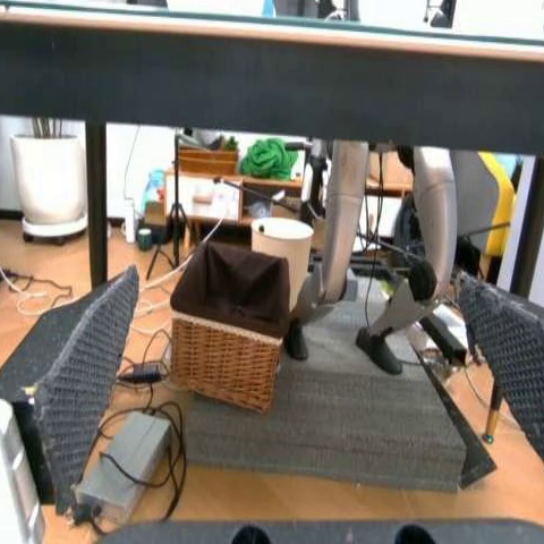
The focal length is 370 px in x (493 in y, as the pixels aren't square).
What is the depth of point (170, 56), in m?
0.210
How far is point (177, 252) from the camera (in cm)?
215.3
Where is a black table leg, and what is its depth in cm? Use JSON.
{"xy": [95, 252], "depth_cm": 98.0}
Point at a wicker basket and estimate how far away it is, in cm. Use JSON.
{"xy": [227, 363], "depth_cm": 101.1}
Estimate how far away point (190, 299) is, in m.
1.078
